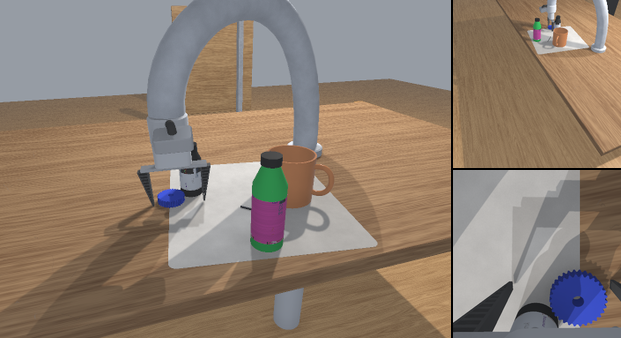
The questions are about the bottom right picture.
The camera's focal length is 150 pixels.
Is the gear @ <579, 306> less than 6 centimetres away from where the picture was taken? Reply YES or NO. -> NO.
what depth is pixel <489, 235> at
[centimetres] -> 14 centimetres.
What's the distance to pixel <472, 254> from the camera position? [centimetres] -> 15 centimetres.
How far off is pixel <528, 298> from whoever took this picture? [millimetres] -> 152 millimetres.
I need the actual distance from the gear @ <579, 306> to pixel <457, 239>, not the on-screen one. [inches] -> 5 inches.
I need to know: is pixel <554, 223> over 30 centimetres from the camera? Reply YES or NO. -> NO.
